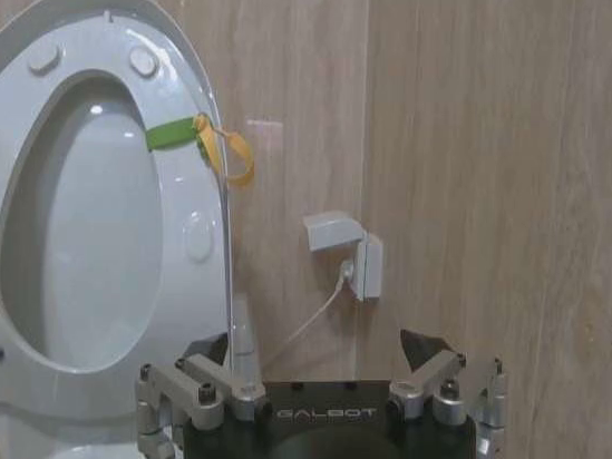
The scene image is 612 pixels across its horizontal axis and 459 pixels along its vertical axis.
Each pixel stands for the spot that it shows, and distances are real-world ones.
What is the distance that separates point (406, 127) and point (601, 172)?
371 millimetres

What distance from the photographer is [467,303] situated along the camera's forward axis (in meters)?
0.464

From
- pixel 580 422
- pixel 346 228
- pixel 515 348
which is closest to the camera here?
pixel 580 422

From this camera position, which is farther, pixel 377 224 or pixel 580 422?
pixel 377 224

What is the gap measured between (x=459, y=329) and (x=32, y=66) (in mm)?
627

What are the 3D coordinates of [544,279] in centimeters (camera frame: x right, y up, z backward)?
(22.9, -3.6, -34.8)

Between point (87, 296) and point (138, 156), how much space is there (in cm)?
16.4

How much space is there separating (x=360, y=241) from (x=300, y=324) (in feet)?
0.716

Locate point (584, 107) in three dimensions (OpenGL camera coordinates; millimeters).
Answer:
(238, 78, -311)

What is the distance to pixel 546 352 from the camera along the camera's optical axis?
1.124 feet

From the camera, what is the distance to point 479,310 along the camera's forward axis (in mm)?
441

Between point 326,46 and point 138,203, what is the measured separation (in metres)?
0.507

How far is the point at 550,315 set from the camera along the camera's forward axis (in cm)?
33.9

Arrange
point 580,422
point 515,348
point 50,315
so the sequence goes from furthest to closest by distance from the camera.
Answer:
point 50,315 > point 515,348 > point 580,422

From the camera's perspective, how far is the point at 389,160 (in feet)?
2.359

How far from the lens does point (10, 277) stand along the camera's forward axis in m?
0.463

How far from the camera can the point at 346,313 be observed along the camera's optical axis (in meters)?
0.839

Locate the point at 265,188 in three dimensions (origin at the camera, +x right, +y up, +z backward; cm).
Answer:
(-9.2, 6.8, -81.9)

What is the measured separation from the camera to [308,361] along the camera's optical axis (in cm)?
83.0

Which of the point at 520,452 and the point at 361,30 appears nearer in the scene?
the point at 520,452

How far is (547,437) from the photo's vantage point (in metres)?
0.338

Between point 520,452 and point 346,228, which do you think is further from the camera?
point 346,228

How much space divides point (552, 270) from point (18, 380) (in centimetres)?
58.5
